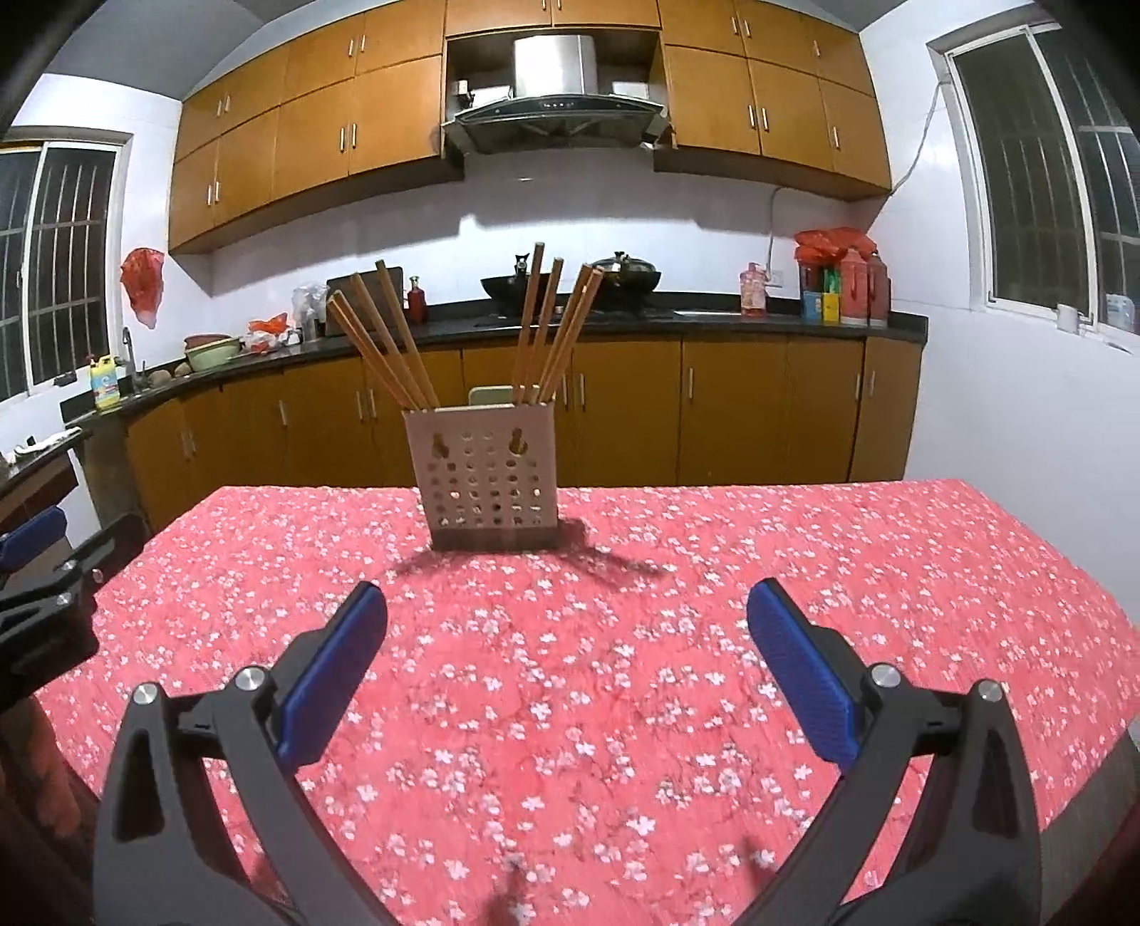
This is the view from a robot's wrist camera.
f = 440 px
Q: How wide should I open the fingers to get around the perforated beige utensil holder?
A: 13.0 cm
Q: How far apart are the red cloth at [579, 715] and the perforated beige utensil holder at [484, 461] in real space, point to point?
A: 22.8 cm
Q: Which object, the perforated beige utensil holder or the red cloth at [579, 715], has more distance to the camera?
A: the perforated beige utensil holder
